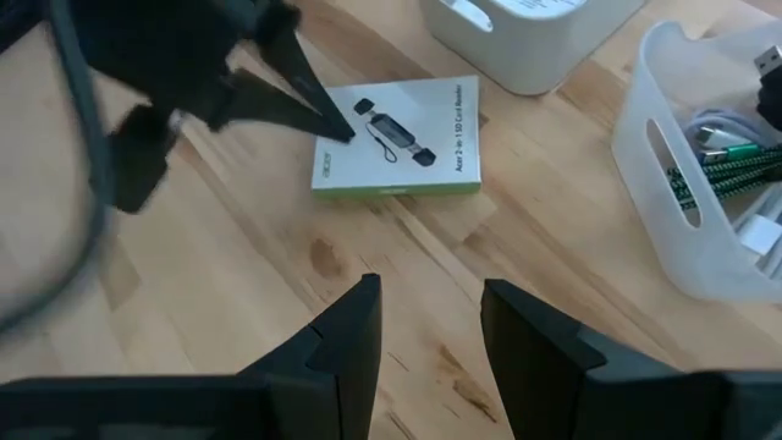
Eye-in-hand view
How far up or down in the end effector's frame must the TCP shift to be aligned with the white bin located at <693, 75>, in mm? up: 56
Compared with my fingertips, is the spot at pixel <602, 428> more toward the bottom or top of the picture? bottom
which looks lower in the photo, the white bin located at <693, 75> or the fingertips the fingertips
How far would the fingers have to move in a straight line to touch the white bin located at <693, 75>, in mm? 265
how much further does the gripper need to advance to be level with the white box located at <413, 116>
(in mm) 193
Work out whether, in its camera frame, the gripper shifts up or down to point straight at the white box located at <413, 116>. up
